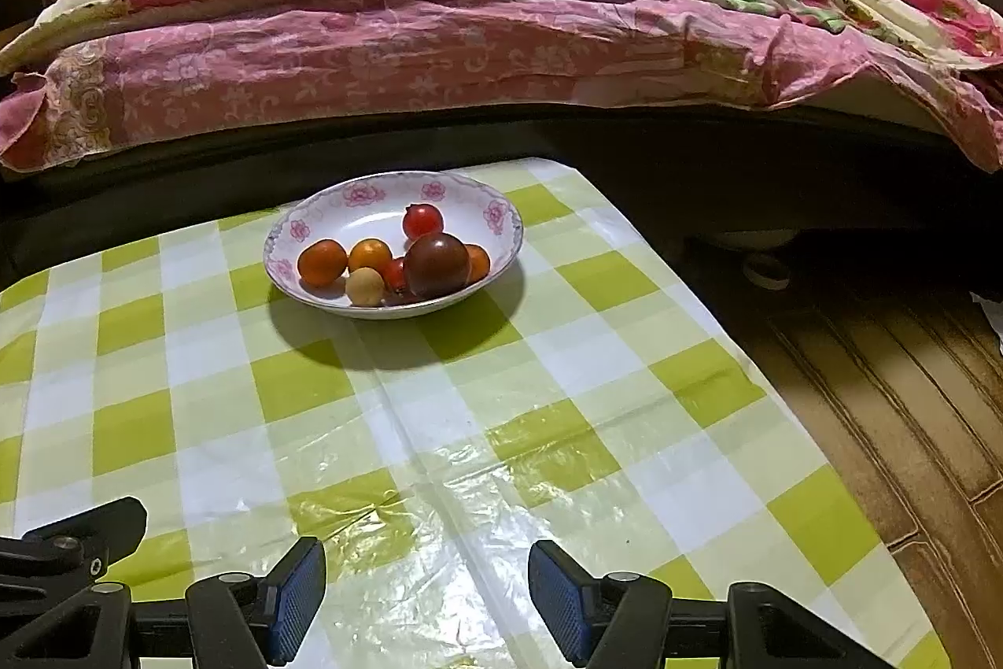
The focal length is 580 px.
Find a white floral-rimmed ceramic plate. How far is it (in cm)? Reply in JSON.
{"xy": [350, 212], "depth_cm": 43.8}
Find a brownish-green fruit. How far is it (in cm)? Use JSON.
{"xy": [437, 261], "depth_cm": 33.0}
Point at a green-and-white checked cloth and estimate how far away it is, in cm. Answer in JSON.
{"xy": [577, 404], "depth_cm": 31.5}
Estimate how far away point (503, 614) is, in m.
0.238
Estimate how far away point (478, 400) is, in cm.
32.2
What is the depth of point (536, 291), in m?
0.382
